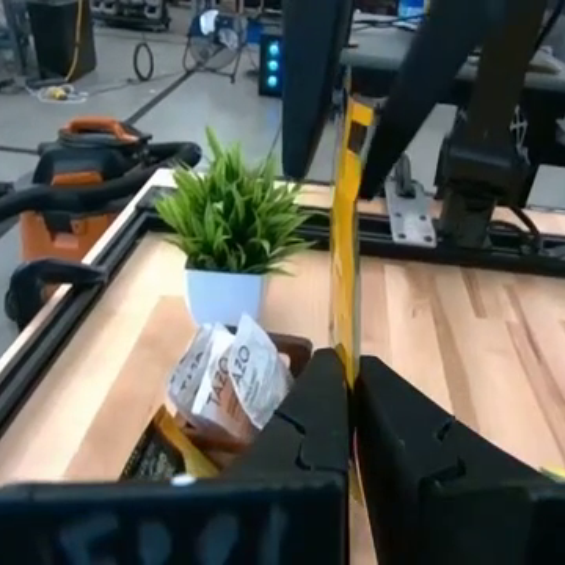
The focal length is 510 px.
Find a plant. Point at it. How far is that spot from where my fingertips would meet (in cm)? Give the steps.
Where the fingertips would meet: pixel (356, 376), depth ≈ 11.0 cm
Plant: pixel (233, 214), depth ≈ 38.2 cm
Forward = object depth − fingertip depth = 38.2 − 11.0 = 27.2 cm
Right of the fingertips ≈ -6.7 cm
Down from the fingertips ≈ -7.4 cm
Distance = √(forward² + right² + down²) = √(27.2² + (-6.7)² + (-7.4)²) = 29.0 cm
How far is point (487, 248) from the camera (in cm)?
57.5
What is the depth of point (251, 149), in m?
3.029
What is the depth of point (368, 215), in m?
0.621
